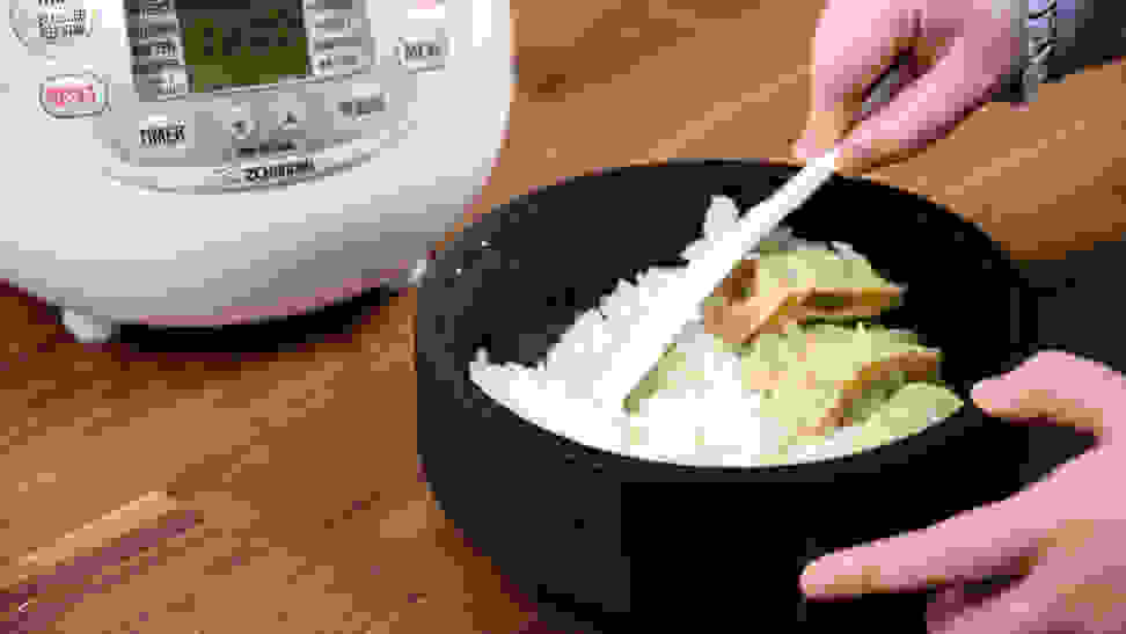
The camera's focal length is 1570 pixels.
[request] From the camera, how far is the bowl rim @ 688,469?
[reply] Depth: 44.5 cm.
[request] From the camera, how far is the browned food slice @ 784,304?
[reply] Depth: 57.6 cm.
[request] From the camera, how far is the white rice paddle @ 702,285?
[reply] Depth: 58.1 cm.
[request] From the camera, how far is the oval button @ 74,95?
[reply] Depth: 54.7 cm.
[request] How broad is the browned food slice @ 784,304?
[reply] I'd say 2.8 cm.
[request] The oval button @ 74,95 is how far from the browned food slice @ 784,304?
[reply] About 26.3 cm.
